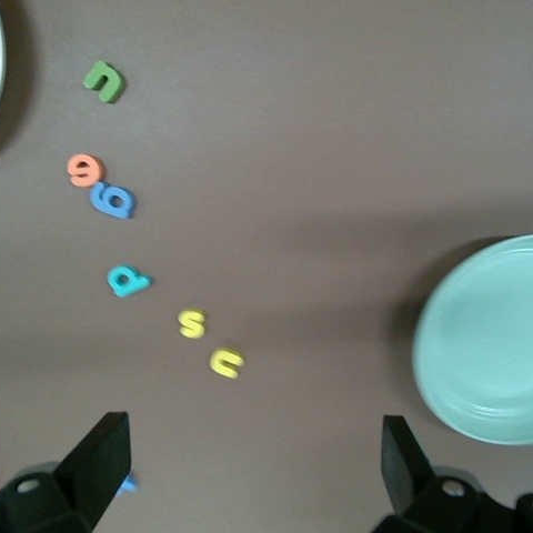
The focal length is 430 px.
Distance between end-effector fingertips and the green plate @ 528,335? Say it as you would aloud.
thirty-two centimetres
